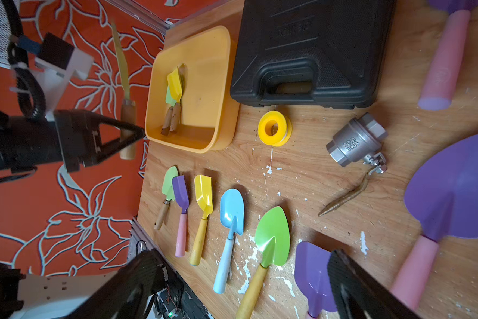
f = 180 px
Q: how far ahead of the gripper tips is the purple blade seen at 311,277 along its axis
Use centimetres. Reply in plain English.
A: I'd say 11.5 cm.
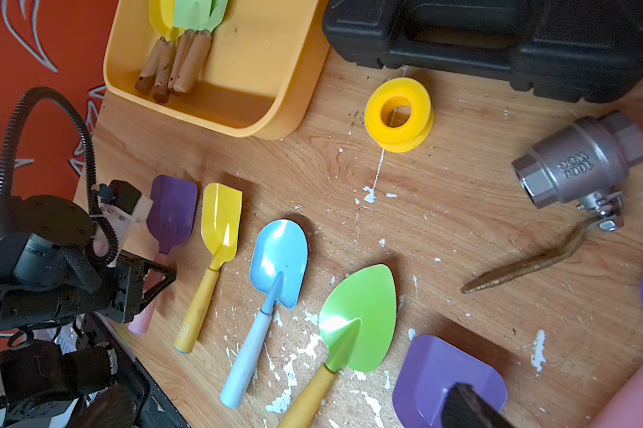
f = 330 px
Q: how far ahead of the gripper tips is the yellow shovel seen at 221,198 along its axis
Use centimetres. Reply in plain English.
A: I'd say 31.3 cm.
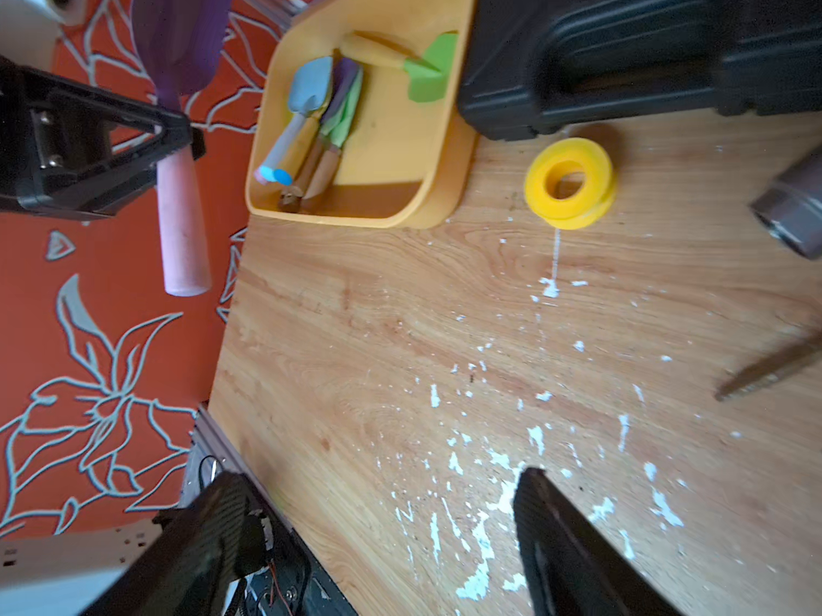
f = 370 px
Q: how far ahead of the gripper tips is the purple shovel along its axis
Use centimetres. Reply in plain English.
A: I'd say 21.2 cm.
